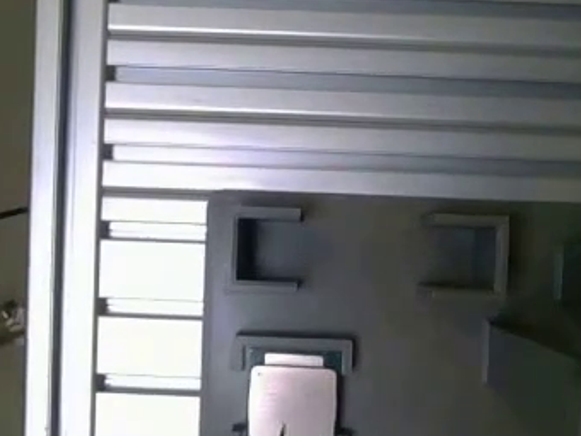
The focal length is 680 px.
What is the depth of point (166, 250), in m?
0.345
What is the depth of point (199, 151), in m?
0.344
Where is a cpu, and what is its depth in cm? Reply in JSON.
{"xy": [291, 400], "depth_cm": 32.6}
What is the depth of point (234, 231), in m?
0.302
